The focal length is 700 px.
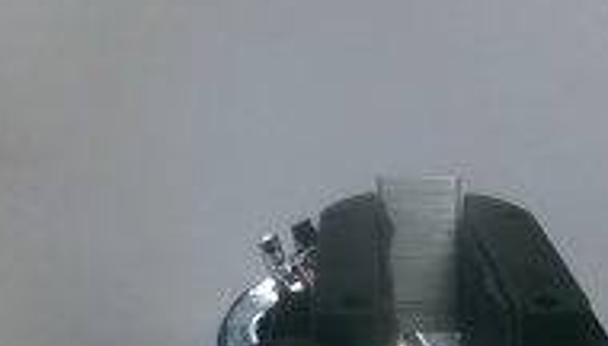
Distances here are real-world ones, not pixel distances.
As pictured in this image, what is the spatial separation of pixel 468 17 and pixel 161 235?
141 millimetres

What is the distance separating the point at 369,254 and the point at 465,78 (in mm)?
178

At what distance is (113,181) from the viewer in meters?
0.242

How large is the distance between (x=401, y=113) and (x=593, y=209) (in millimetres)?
72

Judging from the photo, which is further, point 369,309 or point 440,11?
point 440,11

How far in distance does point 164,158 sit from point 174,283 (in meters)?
0.050

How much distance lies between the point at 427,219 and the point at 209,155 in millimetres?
158

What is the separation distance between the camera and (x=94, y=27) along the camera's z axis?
0.963 feet

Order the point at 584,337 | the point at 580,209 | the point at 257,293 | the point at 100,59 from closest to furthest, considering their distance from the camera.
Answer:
the point at 584,337, the point at 257,293, the point at 580,209, the point at 100,59

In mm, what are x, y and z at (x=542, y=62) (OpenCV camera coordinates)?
(87, -40, 248)

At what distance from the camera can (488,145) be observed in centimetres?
22.9

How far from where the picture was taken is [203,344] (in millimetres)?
200

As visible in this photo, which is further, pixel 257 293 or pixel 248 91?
pixel 248 91

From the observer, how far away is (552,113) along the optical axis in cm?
23.3

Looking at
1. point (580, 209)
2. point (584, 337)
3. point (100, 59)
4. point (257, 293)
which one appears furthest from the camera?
point (100, 59)

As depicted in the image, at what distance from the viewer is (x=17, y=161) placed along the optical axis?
25.4 centimetres

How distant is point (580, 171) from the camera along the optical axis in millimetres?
217

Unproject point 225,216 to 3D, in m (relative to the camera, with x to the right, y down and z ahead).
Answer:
(-0.025, 0.014, 0.226)

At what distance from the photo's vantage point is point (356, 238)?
87 millimetres

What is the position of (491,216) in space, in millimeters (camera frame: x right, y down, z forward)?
(25, 6, 91)

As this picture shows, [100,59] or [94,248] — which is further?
[100,59]

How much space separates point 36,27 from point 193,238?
133mm

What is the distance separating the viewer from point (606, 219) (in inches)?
8.10
